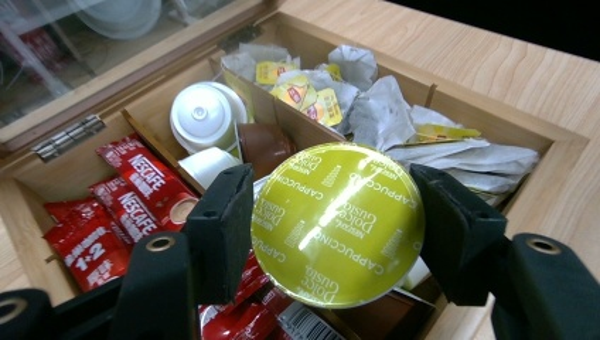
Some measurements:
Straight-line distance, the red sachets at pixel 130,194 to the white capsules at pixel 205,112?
About 0.064 m apart.
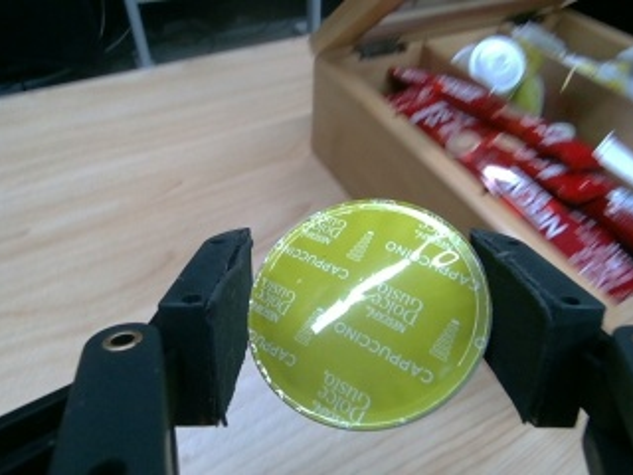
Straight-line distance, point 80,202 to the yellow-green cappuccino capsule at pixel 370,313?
About 0.265 m apart.
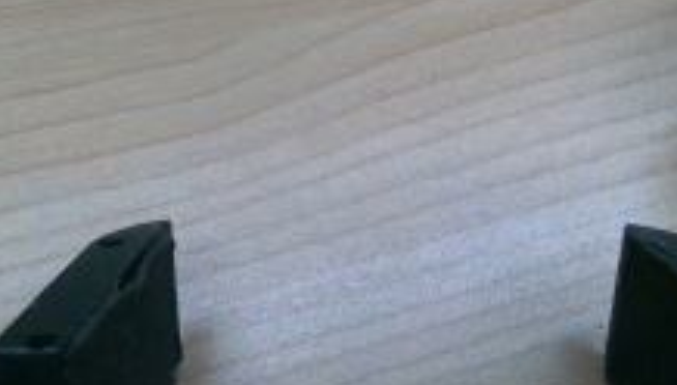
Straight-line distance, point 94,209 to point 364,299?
About 0.051 m apart.
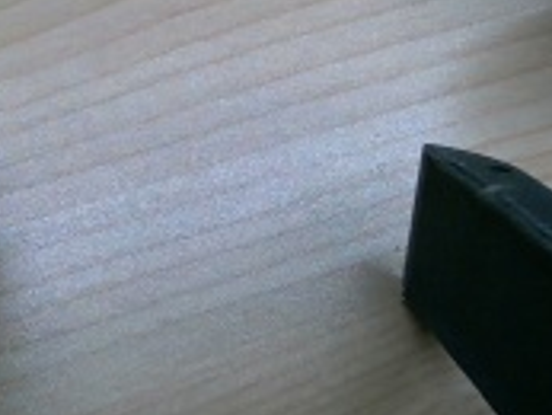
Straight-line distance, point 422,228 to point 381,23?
About 0.058 m apart.
